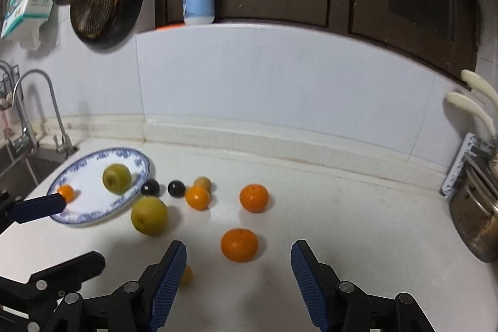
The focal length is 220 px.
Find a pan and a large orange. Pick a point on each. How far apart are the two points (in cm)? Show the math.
Pan: at (102, 25), depth ~ 28.3 cm
Large orange: at (196, 196), depth ~ 29.5 cm
Difference across the image ~ 39.7 cm
Depth difference = 29.5 - 28.3 = 1.2 cm
Total distance = sqrt(difference across the image**2 + depth difference**2) = sqrt(39.7**2 + 1.2**2) = 39.7 cm
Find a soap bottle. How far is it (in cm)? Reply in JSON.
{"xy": [195, 5], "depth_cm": 28.8}
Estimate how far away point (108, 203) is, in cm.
29.9
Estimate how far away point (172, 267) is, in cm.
9.5
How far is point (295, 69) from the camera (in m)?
0.326
